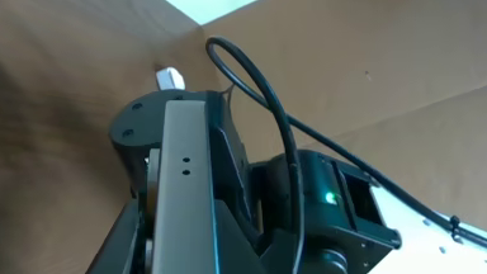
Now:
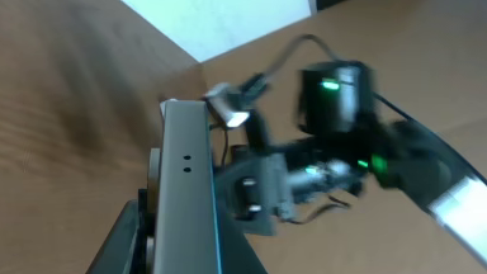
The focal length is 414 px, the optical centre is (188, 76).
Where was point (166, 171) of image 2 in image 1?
on the gripper
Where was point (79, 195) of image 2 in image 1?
[59, 186]
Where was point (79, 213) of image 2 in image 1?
[59, 207]
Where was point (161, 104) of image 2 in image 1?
[157, 73]
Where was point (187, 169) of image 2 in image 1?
on the gripper
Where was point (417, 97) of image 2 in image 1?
[433, 58]
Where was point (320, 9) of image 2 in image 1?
out of view
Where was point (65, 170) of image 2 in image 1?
[42, 159]
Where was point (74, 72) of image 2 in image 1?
[52, 45]
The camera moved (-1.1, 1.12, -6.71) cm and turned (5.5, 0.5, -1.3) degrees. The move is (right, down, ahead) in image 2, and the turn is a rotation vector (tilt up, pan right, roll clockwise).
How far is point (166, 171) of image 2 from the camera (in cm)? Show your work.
In image 1: it moves with the camera, so can't triangulate
Depth ~ 8.9 cm
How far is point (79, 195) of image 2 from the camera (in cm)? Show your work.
In image 1: (59, 186)
Lens distortion: small
Without the rotation = (59, 186) rotated by (-5.5, -0.5, 1.3) degrees = (48, 227)
Shift in y = 227 - 195 = 32 px
Pixels from centre = 227 - 76 = 151 px
Depth = (focal length * move down - pixels from centre * move ahead) / shift = (414 * 1.12 - 151 * (-6.71)) / 32 = (463.68 - (-1013.21)) / 32 = 1476.89 / 32 = 46.2 cm
